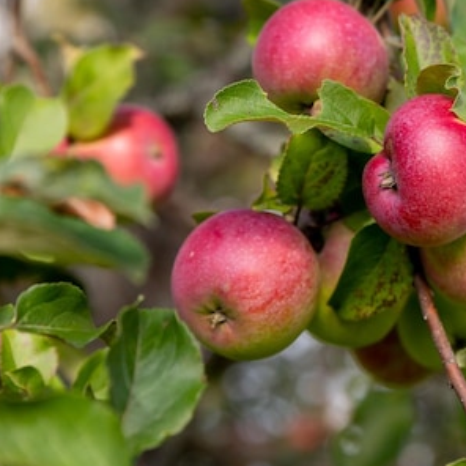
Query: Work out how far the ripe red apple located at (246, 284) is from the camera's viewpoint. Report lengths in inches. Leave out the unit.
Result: 27.9
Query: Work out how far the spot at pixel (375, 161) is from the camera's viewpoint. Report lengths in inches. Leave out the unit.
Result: 28.0
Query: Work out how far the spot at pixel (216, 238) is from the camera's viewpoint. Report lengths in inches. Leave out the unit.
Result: 28.5
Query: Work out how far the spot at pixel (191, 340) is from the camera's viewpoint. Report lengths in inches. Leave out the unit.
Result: 28.2
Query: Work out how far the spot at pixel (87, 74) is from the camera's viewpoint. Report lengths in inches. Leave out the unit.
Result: 38.0
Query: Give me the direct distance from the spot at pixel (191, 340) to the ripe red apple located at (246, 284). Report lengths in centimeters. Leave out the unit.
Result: 3.9
